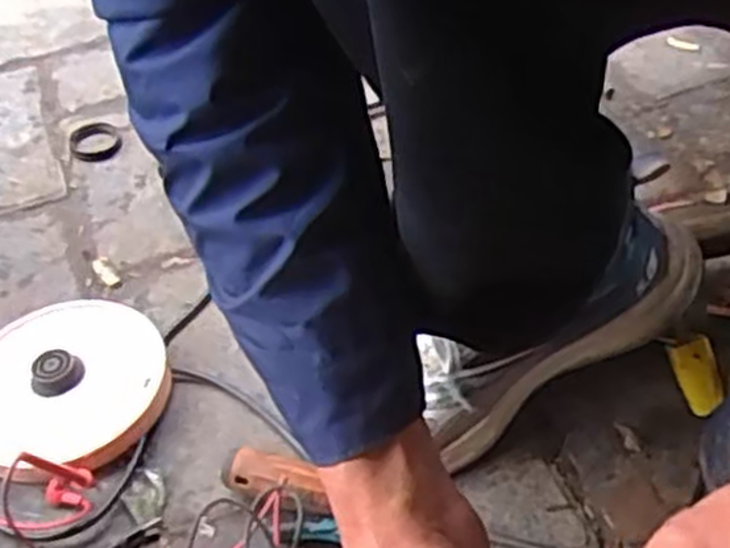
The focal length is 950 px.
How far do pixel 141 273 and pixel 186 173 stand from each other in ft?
1.257

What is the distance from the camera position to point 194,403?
2.180ft

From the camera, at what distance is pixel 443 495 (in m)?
0.416

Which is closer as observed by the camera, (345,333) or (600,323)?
(345,333)

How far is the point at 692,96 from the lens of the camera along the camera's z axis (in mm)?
884

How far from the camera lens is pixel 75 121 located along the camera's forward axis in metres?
0.921

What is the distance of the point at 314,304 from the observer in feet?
1.300

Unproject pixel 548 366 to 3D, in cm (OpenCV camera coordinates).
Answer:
(11.3, 5.7, 58.3)

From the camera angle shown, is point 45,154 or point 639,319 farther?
point 45,154

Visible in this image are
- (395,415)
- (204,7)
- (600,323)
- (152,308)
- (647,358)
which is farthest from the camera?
(152,308)

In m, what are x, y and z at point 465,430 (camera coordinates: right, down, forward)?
(0.062, 0.096, 0.583)

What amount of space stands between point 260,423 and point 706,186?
427 millimetres

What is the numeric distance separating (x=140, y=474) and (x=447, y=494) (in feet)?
0.898

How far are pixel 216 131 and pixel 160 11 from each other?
0.167 ft

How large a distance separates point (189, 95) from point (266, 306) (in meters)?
0.091

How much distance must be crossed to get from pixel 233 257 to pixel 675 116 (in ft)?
1.935

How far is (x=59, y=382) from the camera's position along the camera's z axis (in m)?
0.648

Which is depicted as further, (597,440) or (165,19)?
(597,440)

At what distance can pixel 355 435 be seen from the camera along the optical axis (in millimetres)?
398

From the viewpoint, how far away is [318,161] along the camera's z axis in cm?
40.2

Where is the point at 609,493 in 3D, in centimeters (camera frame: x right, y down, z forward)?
(15.2, 13.7, 58.6)

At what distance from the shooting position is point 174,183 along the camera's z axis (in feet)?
1.326

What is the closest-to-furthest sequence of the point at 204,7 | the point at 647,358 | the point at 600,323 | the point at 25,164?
the point at 204,7 < the point at 600,323 < the point at 647,358 < the point at 25,164
